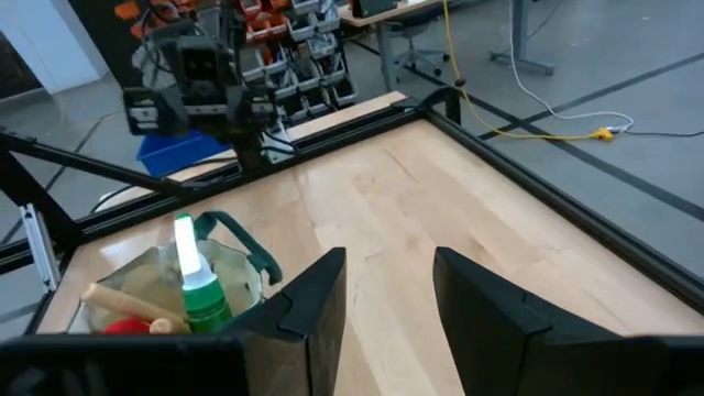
Could you estimate how far the green-white bottle at (196, 288) is from the camera in mm? 278 millimetres
The surface at (306, 252) — depth in mm? 511 millimetres
I need the actual distance from the surface at (303, 226) to the green-white bottle at (196, 288), not the on-screen one. Use mm. 287 millimetres
the camera and the surface at (10, 35) more than 3000 millimetres apart? Yes or no? Yes
Is the surface at (549, 312) nearer than 30 millimetres to the camera or not? Yes or no? No
Okay, the surface at (303, 226) versus the surface at (626, 46): which one's closer to the camera? The surface at (303, 226)
What distance separates the surface at (205, 303) from the camera in mm? 280 millimetres
How far is the surface at (613, 288) from me, looking through this camera in mm? 363 millimetres
